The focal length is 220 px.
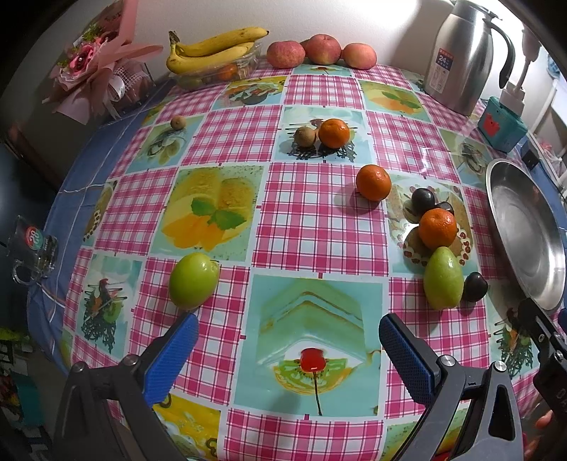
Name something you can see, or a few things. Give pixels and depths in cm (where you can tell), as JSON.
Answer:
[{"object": "small brown fruit", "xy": [306, 135], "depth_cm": 22.0}, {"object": "round green fruit", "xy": [193, 280], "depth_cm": 15.6}, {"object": "bouquet", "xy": [96, 67]}]

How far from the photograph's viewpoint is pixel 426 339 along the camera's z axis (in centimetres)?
15.0

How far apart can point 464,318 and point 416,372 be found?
149mm

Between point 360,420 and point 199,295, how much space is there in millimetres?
163

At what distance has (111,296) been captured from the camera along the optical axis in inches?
7.42

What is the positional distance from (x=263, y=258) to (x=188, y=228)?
90 millimetres

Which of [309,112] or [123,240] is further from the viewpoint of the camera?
[309,112]

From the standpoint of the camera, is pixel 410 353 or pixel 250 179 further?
pixel 250 179

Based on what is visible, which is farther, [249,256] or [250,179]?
[250,179]

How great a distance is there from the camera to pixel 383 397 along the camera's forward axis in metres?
0.132

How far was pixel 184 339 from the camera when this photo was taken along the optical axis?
0.290 feet

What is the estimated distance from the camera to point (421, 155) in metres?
0.225

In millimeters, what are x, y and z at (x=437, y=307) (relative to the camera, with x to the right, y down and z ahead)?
(126, 48, 147)

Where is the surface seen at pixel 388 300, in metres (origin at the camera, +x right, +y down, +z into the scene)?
(0.087, 0.044, 0.170)

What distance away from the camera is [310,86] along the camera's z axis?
291 millimetres

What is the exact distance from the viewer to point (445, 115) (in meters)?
0.259

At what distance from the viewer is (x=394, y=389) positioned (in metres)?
0.133

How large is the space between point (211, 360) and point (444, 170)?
33.5cm
